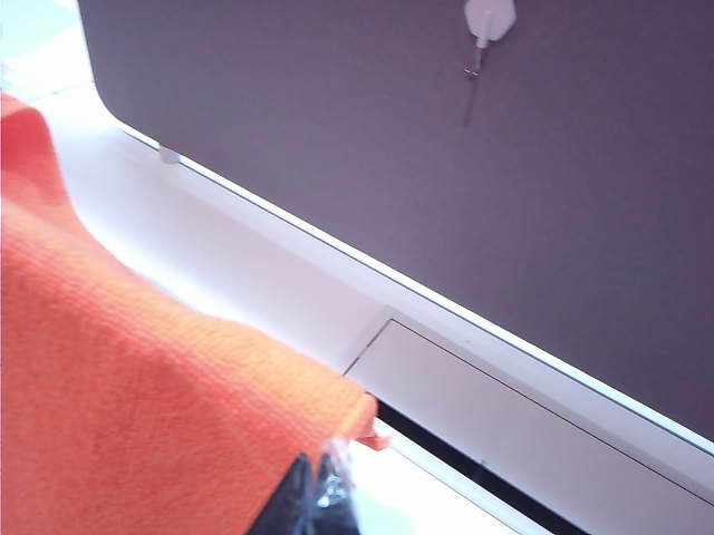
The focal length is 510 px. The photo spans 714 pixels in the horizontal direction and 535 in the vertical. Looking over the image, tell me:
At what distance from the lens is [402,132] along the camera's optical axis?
383 millimetres

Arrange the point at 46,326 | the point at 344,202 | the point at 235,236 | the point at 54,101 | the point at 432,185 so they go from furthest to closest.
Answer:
the point at 54,101, the point at 235,236, the point at 344,202, the point at 432,185, the point at 46,326

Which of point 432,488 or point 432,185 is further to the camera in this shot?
point 432,185

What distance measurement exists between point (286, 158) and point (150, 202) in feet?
0.520

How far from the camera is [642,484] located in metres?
0.372

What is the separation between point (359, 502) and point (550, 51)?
0.303m

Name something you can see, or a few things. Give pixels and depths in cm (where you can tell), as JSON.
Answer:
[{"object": "cloth", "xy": [146, 401]}, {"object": "grey partition", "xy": [446, 167], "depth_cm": 37.9}]

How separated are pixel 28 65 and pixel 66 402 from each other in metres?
0.708

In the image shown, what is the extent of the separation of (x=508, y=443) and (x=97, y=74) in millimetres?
545

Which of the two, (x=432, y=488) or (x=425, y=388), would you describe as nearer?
(x=432, y=488)

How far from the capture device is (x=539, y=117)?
323mm

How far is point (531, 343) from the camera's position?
16.82 inches

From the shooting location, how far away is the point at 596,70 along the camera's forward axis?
11.50 inches

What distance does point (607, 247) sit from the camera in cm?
34.5

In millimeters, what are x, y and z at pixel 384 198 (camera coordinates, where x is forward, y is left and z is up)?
(427, -18, 57)

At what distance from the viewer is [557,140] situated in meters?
0.325

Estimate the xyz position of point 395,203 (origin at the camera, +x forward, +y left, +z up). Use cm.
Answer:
(42.4, -2.7, 5.2)

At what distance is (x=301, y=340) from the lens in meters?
0.419
